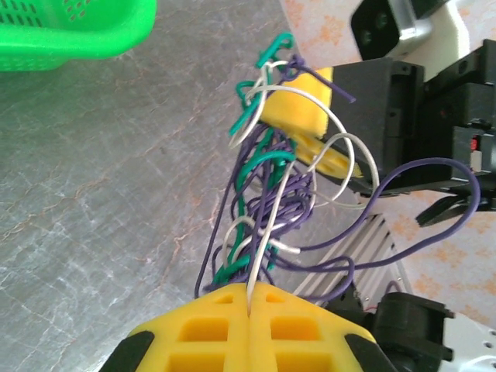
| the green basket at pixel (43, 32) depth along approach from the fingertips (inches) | 4 |
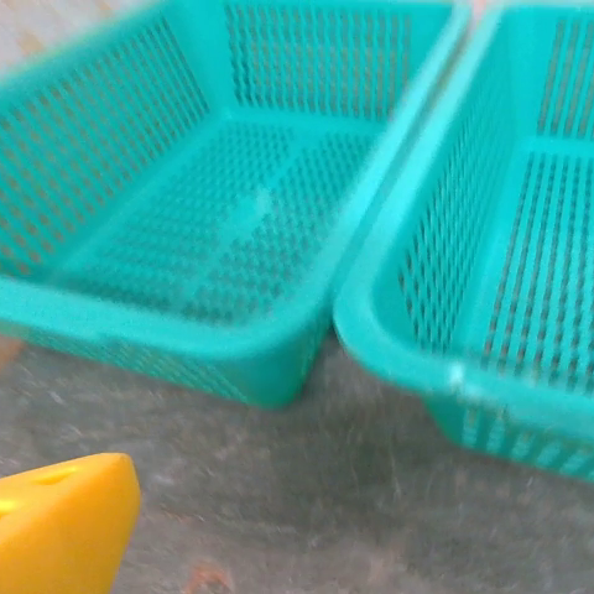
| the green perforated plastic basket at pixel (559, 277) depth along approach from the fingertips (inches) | 8 |
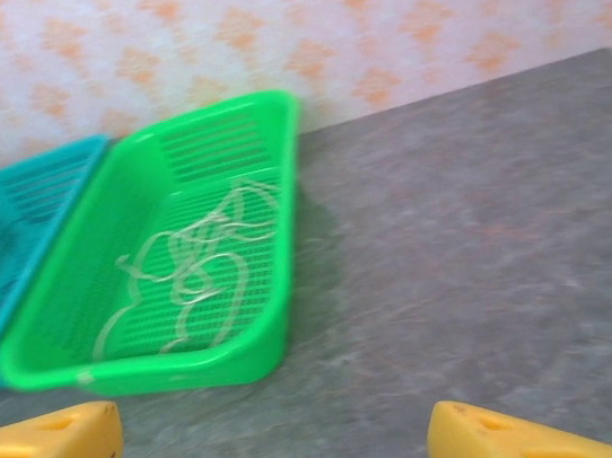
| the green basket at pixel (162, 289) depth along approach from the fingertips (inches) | 14 |
